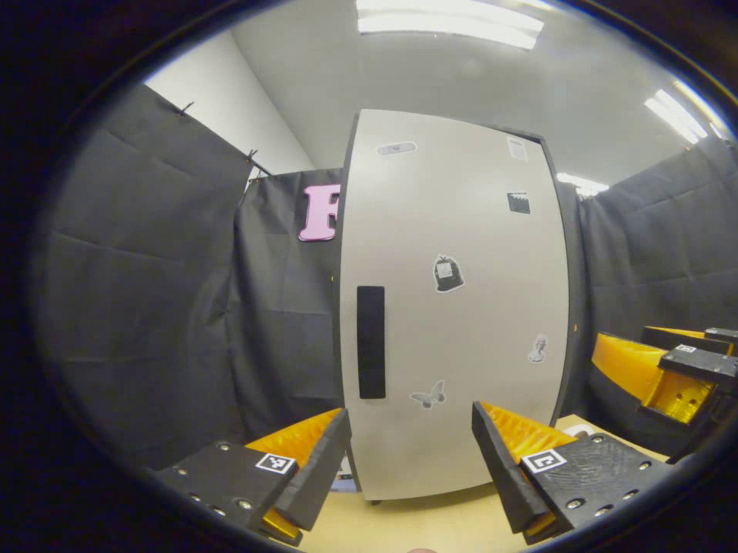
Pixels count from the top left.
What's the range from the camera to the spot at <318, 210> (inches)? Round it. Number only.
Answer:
46
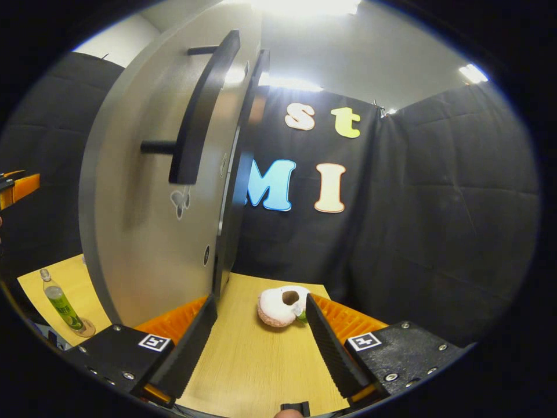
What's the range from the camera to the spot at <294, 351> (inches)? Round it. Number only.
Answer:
15
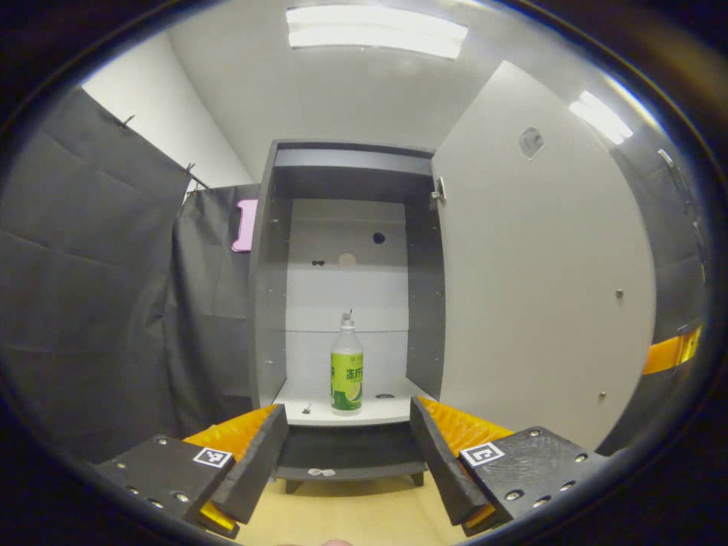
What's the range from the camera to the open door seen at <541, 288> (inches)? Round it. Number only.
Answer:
9
